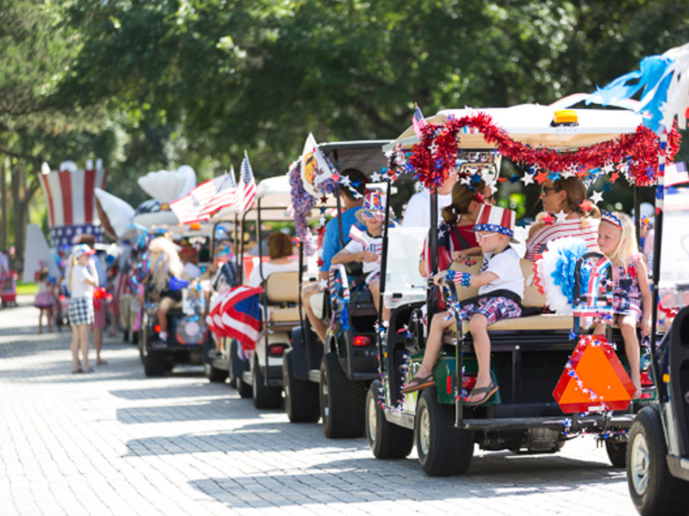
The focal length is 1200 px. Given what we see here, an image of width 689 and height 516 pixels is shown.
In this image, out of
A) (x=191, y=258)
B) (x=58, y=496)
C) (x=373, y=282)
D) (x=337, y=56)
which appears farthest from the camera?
(x=337, y=56)

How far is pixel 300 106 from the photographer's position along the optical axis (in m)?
28.0

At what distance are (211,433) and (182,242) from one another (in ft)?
33.2

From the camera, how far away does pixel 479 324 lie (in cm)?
762

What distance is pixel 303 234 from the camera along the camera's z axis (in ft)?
39.2

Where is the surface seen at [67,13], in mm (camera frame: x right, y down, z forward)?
(-5904, -5222, 25591)

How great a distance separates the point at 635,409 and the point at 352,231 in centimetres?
338

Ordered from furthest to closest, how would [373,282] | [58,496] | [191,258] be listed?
[191,258], [373,282], [58,496]

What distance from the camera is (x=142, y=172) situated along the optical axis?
161 ft

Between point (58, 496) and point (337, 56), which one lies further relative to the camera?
point (337, 56)

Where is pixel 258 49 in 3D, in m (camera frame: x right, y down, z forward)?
(-1.90, -4.62, 26.68)

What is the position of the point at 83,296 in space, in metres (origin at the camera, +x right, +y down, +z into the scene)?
(-3.73, 0.55, 17.17)

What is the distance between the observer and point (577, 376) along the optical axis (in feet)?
25.1

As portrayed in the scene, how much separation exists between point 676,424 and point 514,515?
1.27m

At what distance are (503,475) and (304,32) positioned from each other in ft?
62.1

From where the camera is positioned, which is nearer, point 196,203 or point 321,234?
point 321,234

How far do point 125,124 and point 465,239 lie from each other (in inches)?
1355

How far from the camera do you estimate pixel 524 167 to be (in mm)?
8917

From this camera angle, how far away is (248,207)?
13.0 meters

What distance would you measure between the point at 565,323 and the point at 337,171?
3.65m

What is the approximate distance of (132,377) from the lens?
17.5 metres

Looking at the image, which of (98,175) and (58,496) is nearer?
(58,496)

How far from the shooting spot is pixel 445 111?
7.83 m
